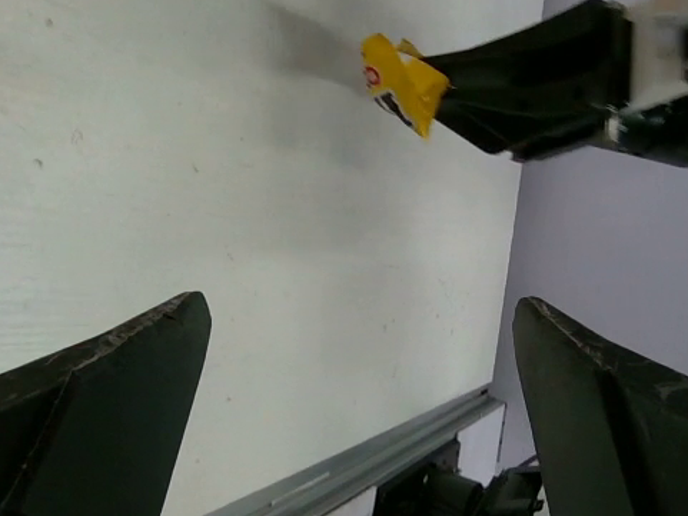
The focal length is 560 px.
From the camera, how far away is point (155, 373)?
11.9cm

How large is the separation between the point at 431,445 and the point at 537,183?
0.424m

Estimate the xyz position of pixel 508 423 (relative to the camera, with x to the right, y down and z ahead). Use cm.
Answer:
(25.3, 25.4, 85.1)

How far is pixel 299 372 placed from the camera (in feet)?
1.322

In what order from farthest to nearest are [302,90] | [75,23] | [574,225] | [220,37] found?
[574,225] > [302,90] > [220,37] > [75,23]

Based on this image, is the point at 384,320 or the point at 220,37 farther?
the point at 384,320

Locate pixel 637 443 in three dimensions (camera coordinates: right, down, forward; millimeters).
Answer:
(41, 26, 76)

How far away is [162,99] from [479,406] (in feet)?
2.119

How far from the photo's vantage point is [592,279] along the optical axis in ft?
2.560

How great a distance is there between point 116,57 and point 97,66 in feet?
0.035

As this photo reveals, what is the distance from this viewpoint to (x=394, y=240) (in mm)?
494

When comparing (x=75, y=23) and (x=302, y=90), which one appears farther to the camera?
(x=302, y=90)

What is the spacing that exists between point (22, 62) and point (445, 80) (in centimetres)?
21.9

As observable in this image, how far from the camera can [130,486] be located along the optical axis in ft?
0.357

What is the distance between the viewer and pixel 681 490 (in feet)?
0.212

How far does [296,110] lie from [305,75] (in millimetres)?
25

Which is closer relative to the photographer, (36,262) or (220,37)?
(36,262)

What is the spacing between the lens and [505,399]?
33.52 inches

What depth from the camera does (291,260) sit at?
0.378 m

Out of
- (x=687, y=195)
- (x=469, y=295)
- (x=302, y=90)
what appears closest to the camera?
(x=302, y=90)

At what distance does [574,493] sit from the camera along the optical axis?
4.01 inches

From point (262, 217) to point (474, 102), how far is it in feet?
0.481

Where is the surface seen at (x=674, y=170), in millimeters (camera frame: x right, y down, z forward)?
(448, -118, 727)
